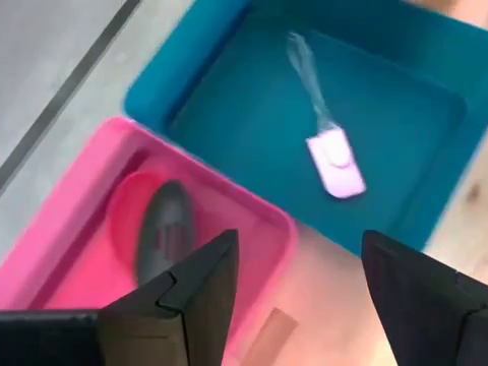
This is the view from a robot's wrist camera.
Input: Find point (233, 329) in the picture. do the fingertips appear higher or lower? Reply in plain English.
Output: In the picture, the fingertips appear higher than point (233, 329).
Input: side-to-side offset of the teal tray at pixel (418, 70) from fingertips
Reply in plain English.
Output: That's 0.12 metres right.
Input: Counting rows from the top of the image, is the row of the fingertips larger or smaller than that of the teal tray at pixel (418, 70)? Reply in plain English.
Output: The row number is larger for the fingertips.
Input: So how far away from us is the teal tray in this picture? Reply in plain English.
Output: Close to 0.29 metres.
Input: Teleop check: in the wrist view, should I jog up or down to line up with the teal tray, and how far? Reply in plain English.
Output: About 0.05 metres up.
